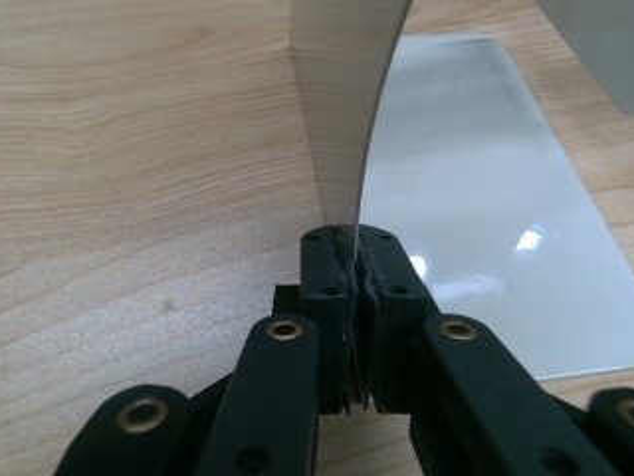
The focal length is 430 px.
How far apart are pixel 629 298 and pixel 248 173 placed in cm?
11.5

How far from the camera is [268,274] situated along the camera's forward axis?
11.5cm

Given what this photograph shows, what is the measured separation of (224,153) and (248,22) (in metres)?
0.071

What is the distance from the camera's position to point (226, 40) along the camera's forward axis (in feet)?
0.545

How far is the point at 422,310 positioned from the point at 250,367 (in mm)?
31

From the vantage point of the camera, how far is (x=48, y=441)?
9.0 cm

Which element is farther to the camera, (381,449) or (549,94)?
(549,94)

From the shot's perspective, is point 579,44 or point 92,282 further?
point 579,44

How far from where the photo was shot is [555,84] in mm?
169

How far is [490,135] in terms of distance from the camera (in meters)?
0.151

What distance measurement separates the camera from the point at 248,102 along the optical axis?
0.490ft

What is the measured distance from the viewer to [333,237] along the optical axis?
0.097 metres

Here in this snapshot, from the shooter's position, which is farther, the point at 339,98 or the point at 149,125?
the point at 149,125

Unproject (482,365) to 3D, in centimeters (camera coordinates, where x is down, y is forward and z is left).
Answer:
(1.8, 6.1, -2.3)

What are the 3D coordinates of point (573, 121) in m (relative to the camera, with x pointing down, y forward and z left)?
(-0.042, 0.159, -0.093)

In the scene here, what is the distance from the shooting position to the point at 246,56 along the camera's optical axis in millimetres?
162

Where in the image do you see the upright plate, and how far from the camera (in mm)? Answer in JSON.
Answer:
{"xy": [339, 102], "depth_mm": 90}

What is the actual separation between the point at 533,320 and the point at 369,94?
8.0cm
